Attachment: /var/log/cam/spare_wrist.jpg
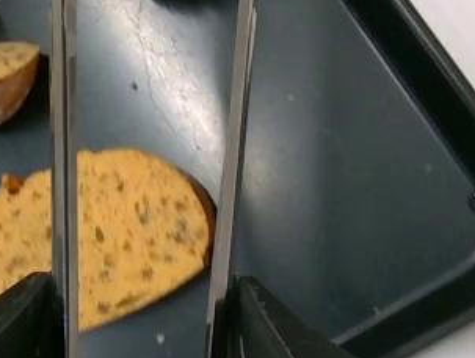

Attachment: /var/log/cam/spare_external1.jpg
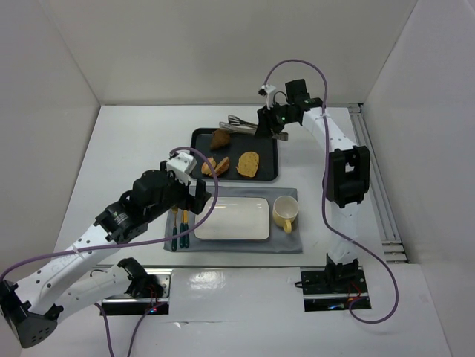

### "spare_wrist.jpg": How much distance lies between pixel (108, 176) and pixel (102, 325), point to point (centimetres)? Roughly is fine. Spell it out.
eight centimetres

